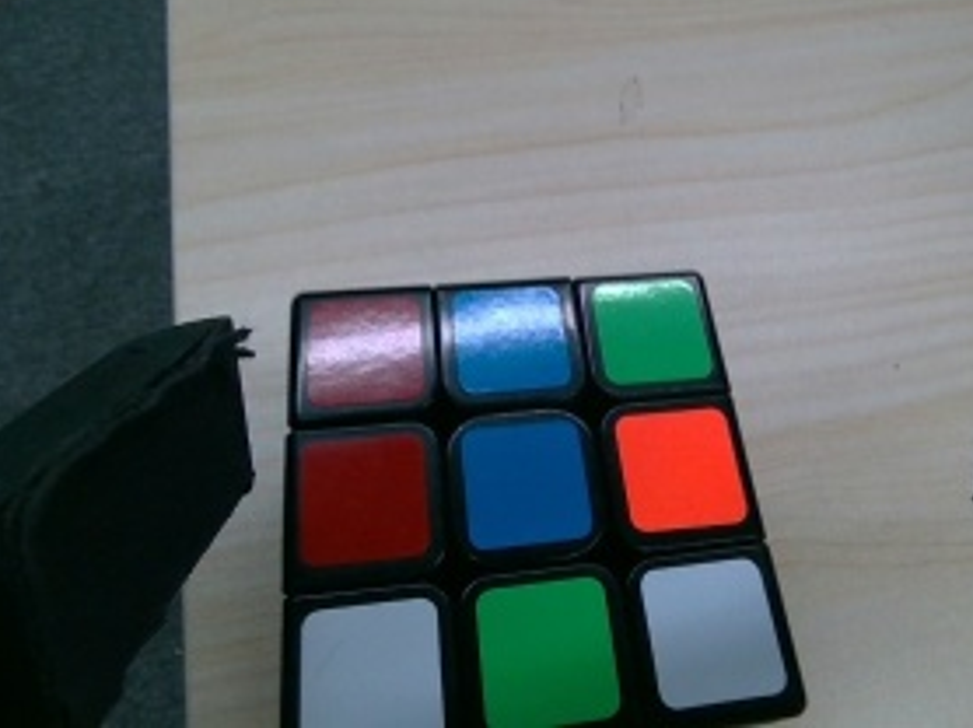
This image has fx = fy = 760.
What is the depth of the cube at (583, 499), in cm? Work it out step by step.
Physical span ~ 5.6 cm
Endpoints: (290, 502), (755, 498)
Span in pixels = sqrt((755 - 290)**2 + (502 - 498)**2) = 465 px
Depth = focal length * physical span / span in pixels = 760 * 5.6 / 465 = 9.2 cm
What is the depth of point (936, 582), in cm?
14.7
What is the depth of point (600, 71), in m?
0.20
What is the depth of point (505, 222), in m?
0.18
